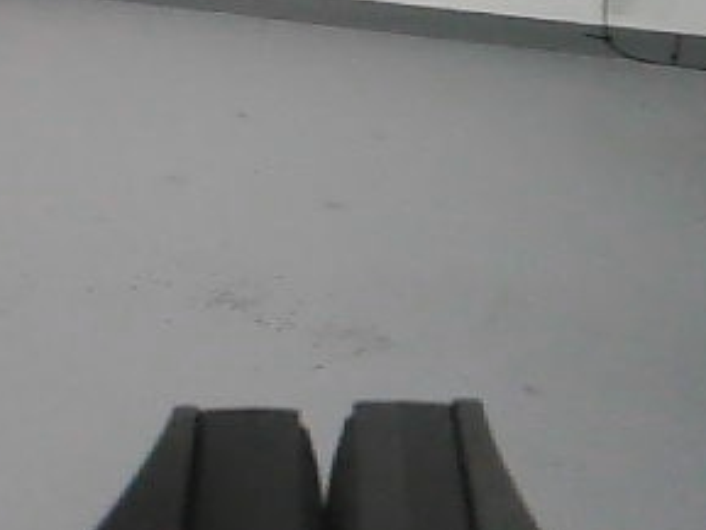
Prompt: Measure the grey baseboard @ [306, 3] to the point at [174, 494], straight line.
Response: 3.76m

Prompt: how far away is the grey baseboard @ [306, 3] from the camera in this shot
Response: 3.78m

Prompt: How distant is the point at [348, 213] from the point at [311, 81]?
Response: 0.89m

